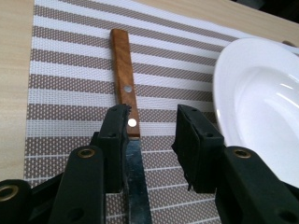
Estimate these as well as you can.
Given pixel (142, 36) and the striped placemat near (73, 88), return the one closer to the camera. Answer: The striped placemat near (73, 88)
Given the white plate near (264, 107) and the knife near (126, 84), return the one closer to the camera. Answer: The knife
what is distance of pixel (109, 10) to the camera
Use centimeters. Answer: Around 19.6 centimeters
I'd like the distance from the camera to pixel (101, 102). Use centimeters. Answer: Around 14.9 centimeters
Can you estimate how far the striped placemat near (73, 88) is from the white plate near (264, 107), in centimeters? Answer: Around 19.2 centimeters
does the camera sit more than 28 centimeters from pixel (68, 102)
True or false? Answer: False
